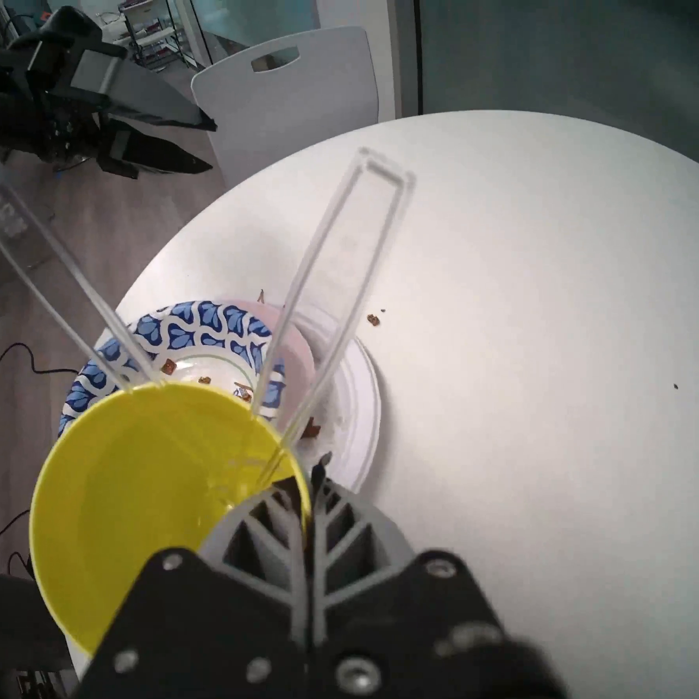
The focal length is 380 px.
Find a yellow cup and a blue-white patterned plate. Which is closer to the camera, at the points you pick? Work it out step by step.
Yellow cup: pixel (130, 488), depth ≈ 16.2 cm
Blue-white patterned plate: pixel (213, 339), depth ≈ 32.9 cm
Depths: 16.2 < 32.9
Answer: yellow cup
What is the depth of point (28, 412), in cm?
143.1
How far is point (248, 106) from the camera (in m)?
0.839
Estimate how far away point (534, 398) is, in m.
0.275
